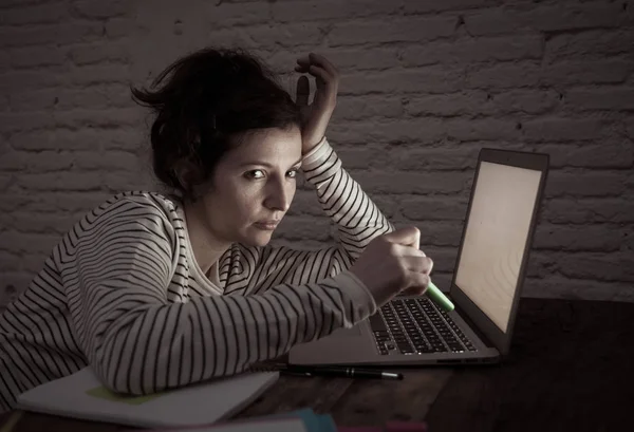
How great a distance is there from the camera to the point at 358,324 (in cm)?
111

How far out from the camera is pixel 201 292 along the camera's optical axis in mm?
1178

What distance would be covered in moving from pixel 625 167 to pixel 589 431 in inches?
38.4

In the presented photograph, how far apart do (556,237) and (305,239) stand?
0.62m

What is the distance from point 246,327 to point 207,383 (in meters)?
0.08

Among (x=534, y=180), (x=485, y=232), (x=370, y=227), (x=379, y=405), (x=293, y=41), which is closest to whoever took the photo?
(x=379, y=405)

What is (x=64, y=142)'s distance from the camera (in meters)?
2.01

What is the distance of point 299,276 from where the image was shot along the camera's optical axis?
140 centimetres

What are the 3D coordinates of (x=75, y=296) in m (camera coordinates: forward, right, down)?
(1.00, -0.35, 0.12)

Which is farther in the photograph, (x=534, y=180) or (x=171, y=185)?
(x=171, y=185)

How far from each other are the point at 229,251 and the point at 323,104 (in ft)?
1.16

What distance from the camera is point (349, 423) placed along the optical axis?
73cm

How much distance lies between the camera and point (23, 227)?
209 cm

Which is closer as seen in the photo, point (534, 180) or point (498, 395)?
point (498, 395)

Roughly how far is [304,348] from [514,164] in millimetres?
436

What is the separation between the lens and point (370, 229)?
1446 mm

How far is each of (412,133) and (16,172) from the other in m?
1.22

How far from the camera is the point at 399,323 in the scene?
1.12 metres

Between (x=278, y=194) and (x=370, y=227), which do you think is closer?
(x=278, y=194)

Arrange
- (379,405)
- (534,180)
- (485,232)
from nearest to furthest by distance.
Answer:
(379,405) < (534,180) < (485,232)

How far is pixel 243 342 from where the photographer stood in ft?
2.64

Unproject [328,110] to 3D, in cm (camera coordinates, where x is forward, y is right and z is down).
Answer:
(140, 2, -21)

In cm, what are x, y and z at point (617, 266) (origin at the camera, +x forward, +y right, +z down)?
(158, 69, 12)
